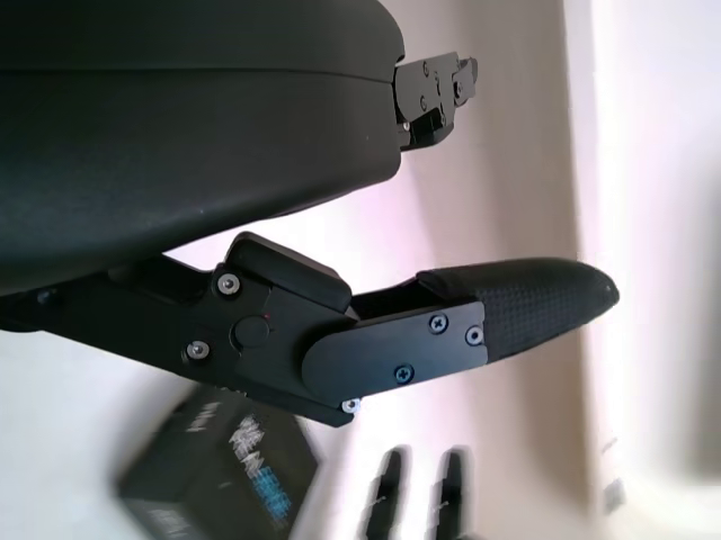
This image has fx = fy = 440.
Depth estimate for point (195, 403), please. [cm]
24
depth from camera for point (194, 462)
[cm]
21
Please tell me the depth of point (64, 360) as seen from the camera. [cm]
19
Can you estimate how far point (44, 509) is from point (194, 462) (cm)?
6
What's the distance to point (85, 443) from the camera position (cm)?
19
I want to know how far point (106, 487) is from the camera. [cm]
20
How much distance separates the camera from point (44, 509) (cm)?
17
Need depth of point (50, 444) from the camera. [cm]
18
